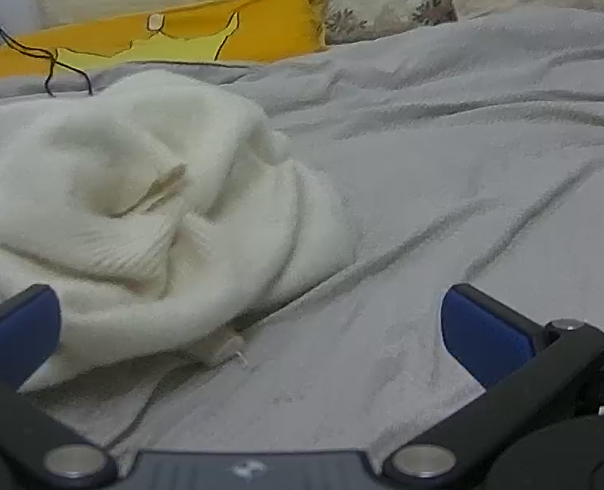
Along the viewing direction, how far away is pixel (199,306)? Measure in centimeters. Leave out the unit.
32.0
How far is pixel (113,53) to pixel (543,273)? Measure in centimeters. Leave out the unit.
78.6
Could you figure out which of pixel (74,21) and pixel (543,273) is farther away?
pixel (74,21)
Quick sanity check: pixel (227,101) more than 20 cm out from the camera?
yes
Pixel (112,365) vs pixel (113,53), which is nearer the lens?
pixel (112,365)
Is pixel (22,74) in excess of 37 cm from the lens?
yes
